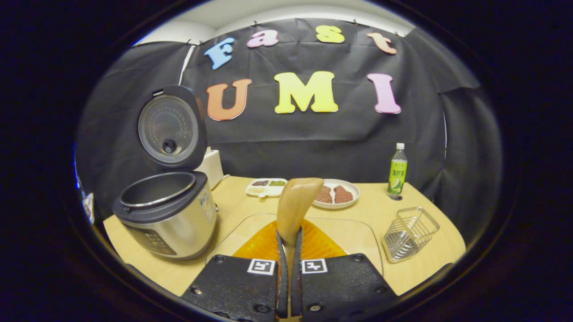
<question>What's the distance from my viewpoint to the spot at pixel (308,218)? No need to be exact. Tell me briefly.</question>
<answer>Roughly 37 cm from the viewpoint.</answer>
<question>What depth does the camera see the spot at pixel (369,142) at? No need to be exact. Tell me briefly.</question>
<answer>Roughly 69 cm from the viewpoint.</answer>
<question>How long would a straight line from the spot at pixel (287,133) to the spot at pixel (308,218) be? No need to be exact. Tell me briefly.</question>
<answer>Around 53 cm, point to point.</answer>
